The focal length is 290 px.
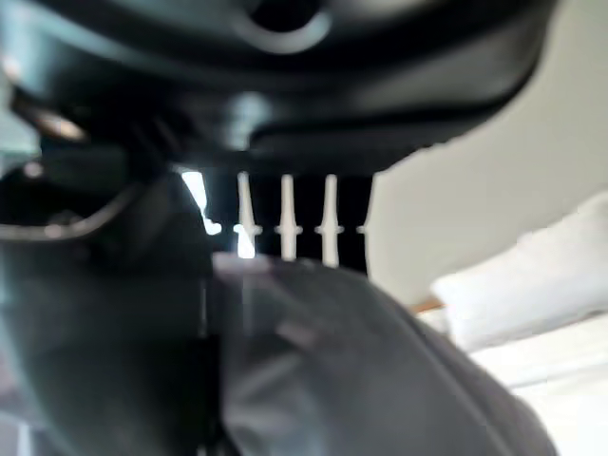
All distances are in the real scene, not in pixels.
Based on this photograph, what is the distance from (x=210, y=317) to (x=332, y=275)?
36 millimetres

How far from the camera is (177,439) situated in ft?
0.19

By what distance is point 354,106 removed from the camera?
0.06 metres

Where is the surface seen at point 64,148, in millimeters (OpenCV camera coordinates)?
(-43, -16, 51)

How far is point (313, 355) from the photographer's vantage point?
64 mm

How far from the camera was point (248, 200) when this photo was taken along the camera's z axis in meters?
0.10

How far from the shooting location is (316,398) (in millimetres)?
61

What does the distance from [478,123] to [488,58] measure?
0.02 m

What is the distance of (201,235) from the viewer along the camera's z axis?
0.204 feet

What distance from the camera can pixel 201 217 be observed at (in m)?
0.06

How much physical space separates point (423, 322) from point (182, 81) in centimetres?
8.3

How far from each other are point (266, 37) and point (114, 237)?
0.04 meters

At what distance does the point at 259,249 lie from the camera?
0.10 meters

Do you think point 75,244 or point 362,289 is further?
point 362,289

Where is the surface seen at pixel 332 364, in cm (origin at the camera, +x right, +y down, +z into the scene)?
(0.7, 2.8, 6.4)

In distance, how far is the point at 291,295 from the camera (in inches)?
2.87

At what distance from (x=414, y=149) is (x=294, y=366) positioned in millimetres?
61

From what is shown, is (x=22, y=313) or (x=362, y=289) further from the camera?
(x=362, y=289)

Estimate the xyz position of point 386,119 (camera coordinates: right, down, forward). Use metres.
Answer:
(0.019, -0.027, 0.066)

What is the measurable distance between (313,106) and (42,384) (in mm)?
72
